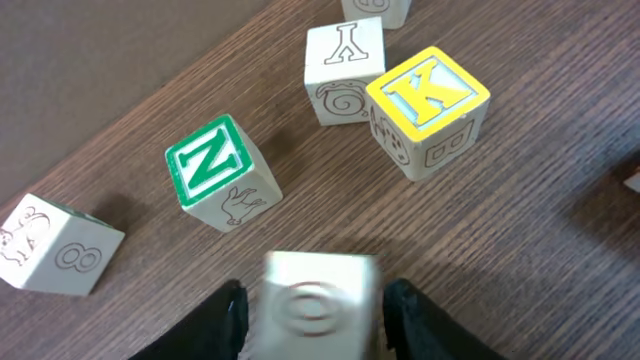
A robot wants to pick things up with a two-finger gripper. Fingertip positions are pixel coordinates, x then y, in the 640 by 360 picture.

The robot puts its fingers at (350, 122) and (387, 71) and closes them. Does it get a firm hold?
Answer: No

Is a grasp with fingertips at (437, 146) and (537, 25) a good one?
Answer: No

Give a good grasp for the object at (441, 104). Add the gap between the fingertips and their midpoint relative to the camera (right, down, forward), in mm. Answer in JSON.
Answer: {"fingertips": [[337, 143], [398, 54]], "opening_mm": 52, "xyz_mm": [21, -37, 142]}

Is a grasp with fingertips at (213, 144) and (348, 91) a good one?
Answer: No

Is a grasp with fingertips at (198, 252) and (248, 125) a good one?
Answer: Yes

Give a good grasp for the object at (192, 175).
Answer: [[186, 216], [291, 153]]

